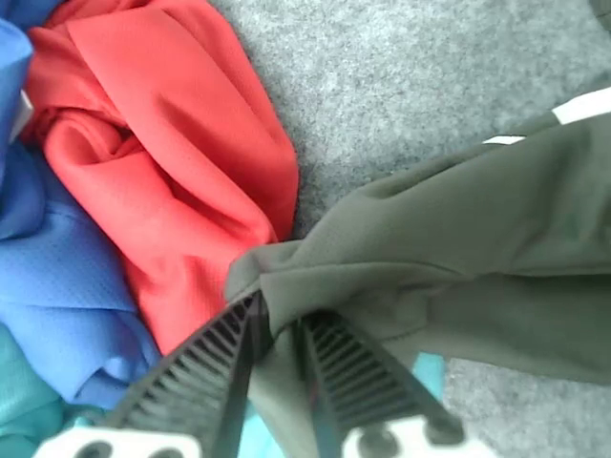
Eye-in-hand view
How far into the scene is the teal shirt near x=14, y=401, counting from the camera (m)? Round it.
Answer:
Depth: 0.16 m.
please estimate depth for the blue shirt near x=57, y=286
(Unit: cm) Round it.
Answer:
Looks like 12 cm.
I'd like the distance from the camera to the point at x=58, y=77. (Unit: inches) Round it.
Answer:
About 5 in.
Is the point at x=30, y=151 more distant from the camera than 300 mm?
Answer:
No.
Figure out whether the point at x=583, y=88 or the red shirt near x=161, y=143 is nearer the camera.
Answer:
The red shirt near x=161, y=143 is the nearer one.
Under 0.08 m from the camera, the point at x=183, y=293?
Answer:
No.
